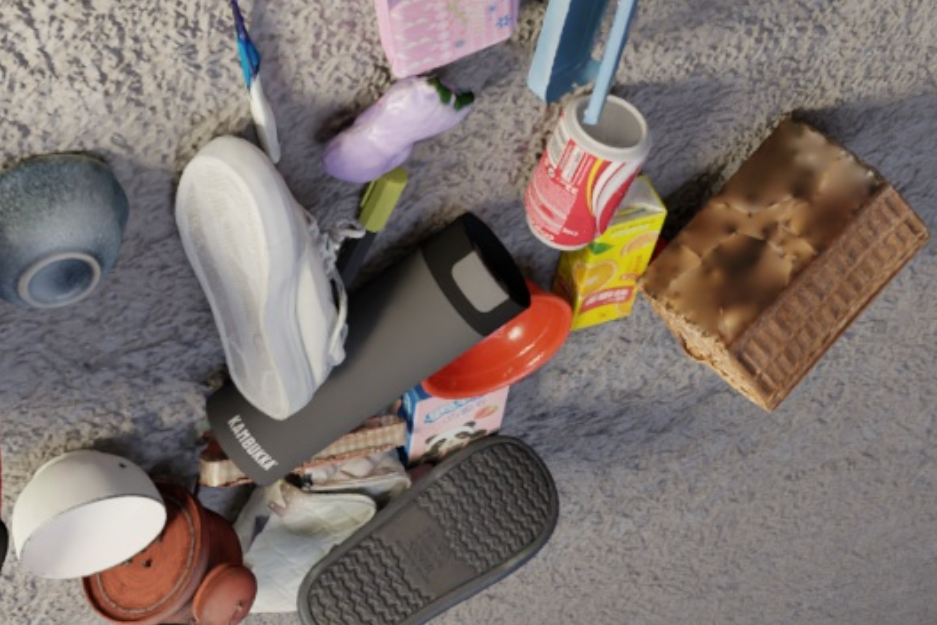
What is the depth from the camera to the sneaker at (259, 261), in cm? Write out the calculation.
Edges: (214, 138), (307, 404)
True size across the line of sight: about 18.2 cm
Apparent size = sqrt((307 - 214)^2 + (404 - 138)^2) = 282 px
Focal length: about 1630 px
Distance = focal length * true size / apparent size = 1630 * 18.2 / 282 = 105.2 cm
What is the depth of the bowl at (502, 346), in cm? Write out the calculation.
Edges: (447, 399), (558, 295)
True size across the line of sight: about 11.8 cm
Apparent size = sqrt((558 - 447)^2 + (399 - 295)^2) = 152 px
Distance = focal length * true size / apparent size = 1630 * 11.8 / 152 = 126.5 cm
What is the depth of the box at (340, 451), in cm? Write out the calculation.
Edges: (198, 467), (407, 434)
True size across the line of sight: about 16.9 cm
Apparent size = sqrt((407 - 198)^2 + (467 - 434)^2) = 212 px
Distance = focal length * true size / apparent size = 1630 * 16.9 / 212 = 129.9 cm
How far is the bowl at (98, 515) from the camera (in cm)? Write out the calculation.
Edges: (10, 518), (167, 518)
True size across the line of sight: about 11.8 cm
Apparent size = 167 - 10 = 157 px
Distance = focal length * true size / apparent size = 1630 * 11.8 / 157 = 122.5 cm
